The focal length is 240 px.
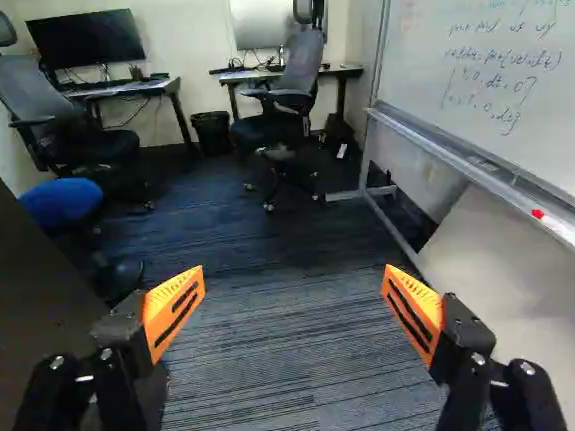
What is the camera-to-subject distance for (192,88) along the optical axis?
2381 mm

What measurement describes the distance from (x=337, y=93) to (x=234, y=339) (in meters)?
2.56

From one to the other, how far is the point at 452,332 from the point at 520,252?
98.4cm

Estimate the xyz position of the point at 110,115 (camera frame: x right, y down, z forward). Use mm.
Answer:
(-1808, -1023, 2424)

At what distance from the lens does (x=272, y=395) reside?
858 mm

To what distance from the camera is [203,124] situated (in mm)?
2378

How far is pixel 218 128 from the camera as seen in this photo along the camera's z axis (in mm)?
2451

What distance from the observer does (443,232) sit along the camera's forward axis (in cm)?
114.3

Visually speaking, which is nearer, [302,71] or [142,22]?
[302,71]

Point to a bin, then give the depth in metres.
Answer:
(211,131), 2.436 metres

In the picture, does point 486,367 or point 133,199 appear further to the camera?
point 133,199

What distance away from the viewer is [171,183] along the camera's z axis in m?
2.14

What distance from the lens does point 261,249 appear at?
1447mm

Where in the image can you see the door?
[8, 318]

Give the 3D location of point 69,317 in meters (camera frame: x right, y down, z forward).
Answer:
(-0.499, 0.233, 0.534)

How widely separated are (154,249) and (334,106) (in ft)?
7.61

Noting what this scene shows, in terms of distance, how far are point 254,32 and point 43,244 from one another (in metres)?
2.33

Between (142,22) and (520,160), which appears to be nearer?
(520,160)

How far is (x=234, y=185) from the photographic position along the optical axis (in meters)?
2.06

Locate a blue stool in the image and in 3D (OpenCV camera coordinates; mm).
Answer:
[61,200], at (-857, -57, 893)
